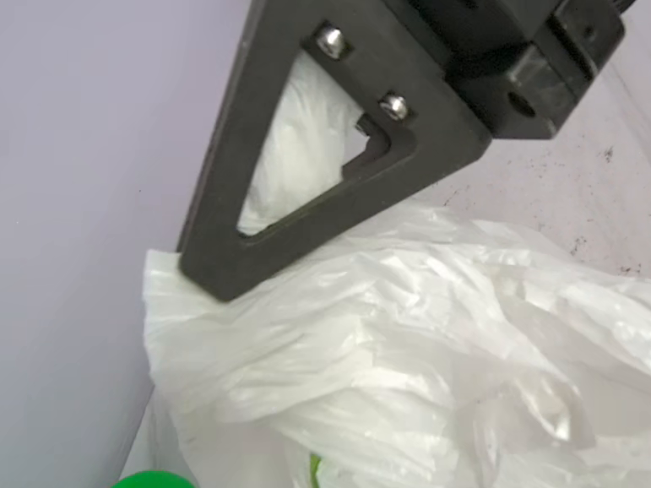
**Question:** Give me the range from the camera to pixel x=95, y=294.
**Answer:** 55.8 centimetres.

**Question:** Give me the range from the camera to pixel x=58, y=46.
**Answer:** 53.5 centimetres.

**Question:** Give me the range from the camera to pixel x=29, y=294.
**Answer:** 51.5 centimetres.

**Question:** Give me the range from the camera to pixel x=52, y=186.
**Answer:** 53.0 centimetres.

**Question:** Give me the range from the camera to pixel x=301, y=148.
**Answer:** 14.8 centimetres.

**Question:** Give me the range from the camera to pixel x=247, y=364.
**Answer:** 14.4 centimetres.

